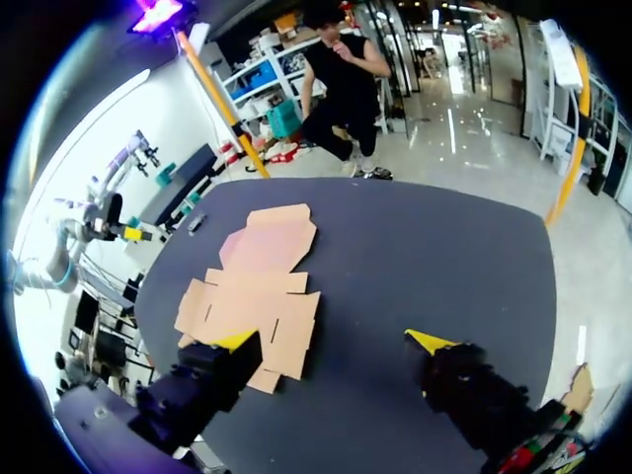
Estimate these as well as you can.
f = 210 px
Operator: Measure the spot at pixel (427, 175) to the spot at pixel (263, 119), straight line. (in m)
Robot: 2.76 m
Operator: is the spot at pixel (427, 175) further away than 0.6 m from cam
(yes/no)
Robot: Yes
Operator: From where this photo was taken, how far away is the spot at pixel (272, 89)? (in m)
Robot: 2.22 m
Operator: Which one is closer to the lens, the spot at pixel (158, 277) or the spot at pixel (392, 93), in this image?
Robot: The spot at pixel (158, 277)
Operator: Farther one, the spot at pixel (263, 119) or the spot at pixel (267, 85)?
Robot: The spot at pixel (263, 119)
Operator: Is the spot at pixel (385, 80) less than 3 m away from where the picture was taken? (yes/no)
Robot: Yes
